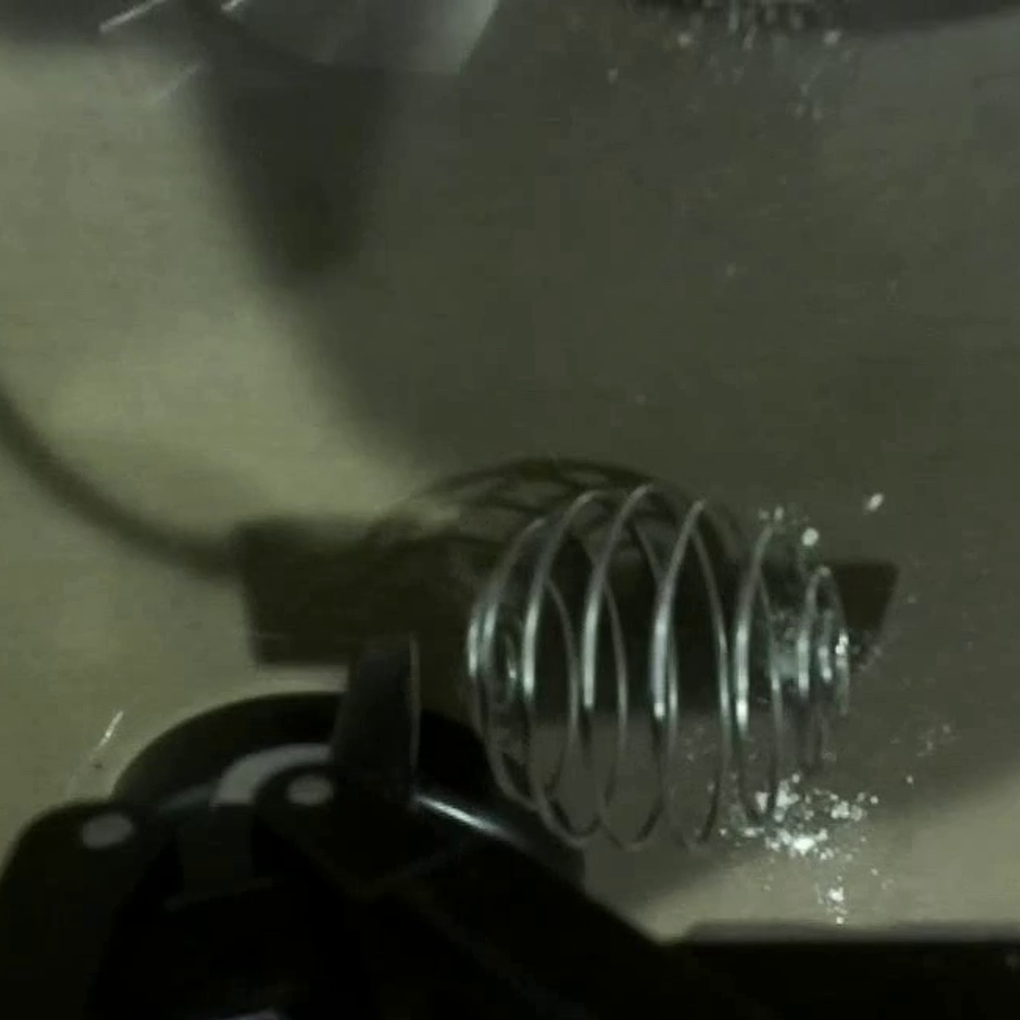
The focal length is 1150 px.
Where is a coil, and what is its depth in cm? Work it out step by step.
Position in the image: (659, 614)
Edge pixels: (465, 666), (849, 666)
Size in the image = 849 - 465 = 384 px
Real size: about 6.7 cm
Distance = focal length * real size / size in the image = 1150 * 6.7 / 384 = 20.1 cm
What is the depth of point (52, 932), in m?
0.094
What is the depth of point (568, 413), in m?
0.174
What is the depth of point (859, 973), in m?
0.092
